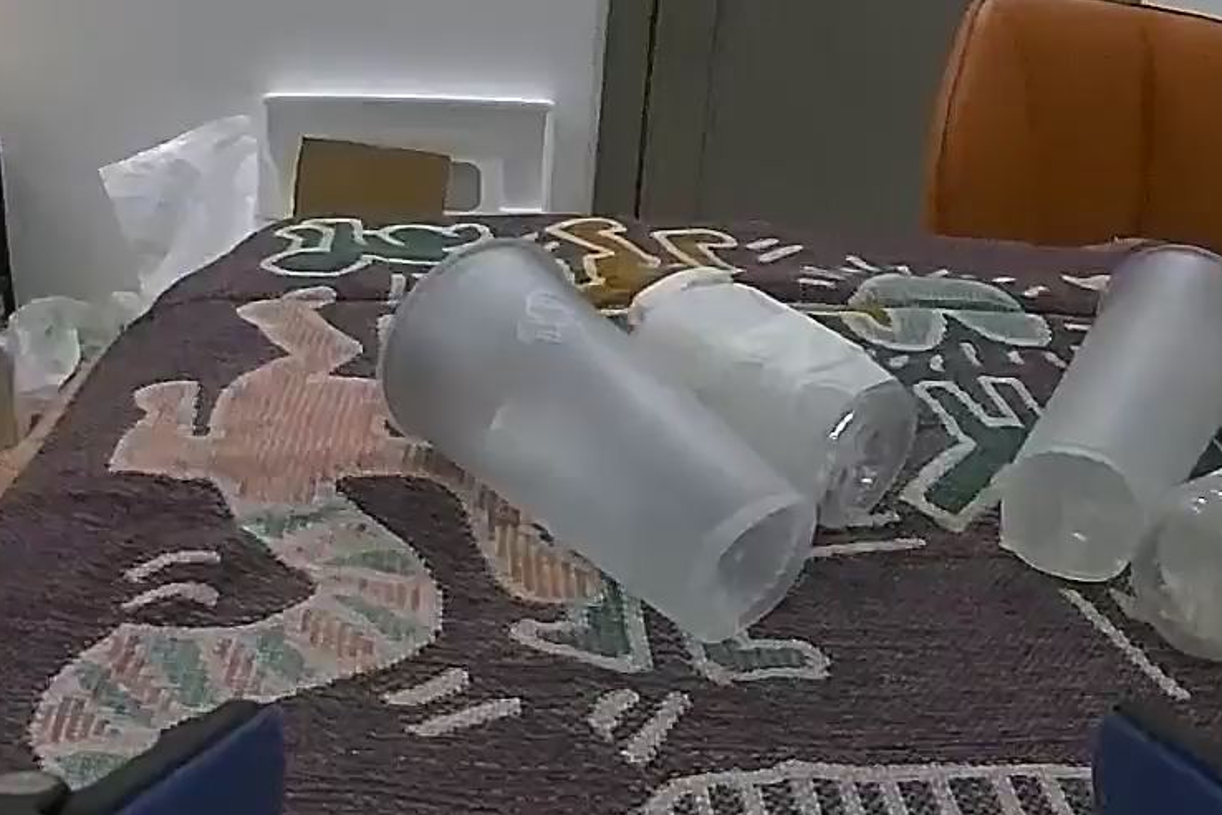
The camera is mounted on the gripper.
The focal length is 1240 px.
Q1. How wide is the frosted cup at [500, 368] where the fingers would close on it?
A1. Roughly 2.4 inches

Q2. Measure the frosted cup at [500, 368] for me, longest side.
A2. Roughly 6.4 inches

